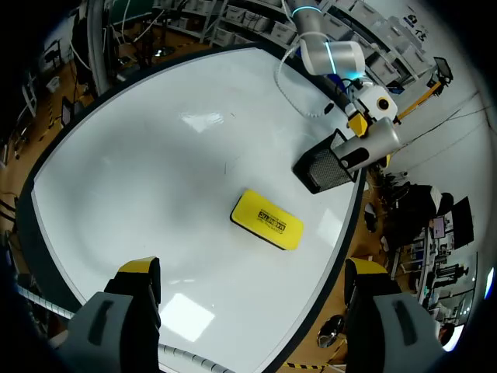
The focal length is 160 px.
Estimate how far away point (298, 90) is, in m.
0.445
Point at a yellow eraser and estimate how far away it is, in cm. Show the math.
Pixel: (254, 213)
Opposite edges: (260, 237), (277, 207)
Apparent size = sqrt((277 - 260)^2 + (237 - 207)^2) = 34 px
True size ≈ 4.9 cm
Depth = focal length * true size / apparent size = 160 * 4.9 / 34 = 23.1 cm
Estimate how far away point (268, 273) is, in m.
0.227
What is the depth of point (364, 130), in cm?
18.4
